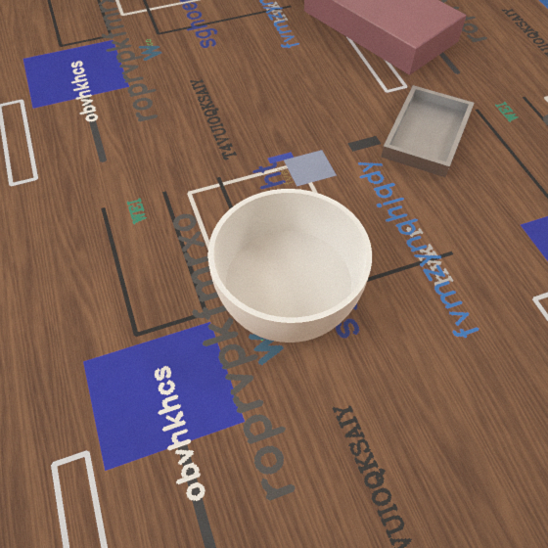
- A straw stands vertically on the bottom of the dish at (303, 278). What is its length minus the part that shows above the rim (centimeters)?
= 3.4
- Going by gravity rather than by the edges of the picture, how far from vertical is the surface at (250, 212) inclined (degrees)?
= 4
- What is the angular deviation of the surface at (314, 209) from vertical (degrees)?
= 5
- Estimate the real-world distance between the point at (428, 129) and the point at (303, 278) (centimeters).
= 16.9
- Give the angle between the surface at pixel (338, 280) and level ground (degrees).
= 0
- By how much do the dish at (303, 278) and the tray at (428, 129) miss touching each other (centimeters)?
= 8.6
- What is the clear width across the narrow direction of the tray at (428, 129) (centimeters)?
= 4.3
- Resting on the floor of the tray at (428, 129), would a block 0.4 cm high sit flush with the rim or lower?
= Yes.
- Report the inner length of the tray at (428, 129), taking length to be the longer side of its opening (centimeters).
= 6.8
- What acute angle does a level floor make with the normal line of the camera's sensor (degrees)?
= 57
